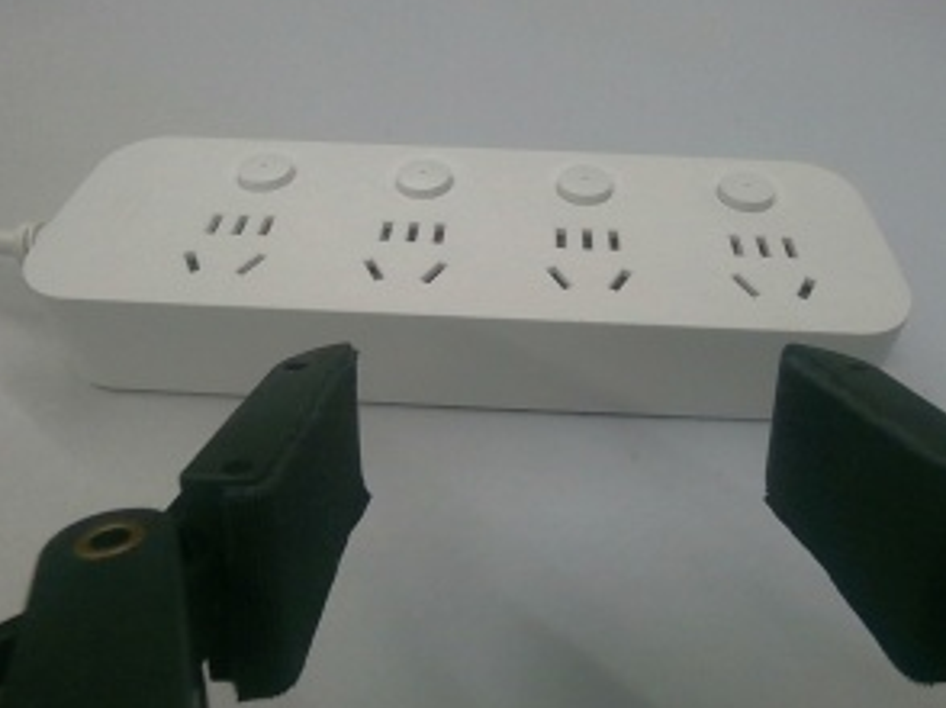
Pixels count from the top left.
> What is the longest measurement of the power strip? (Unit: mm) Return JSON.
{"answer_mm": 199}
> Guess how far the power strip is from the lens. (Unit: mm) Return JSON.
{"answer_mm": 154}
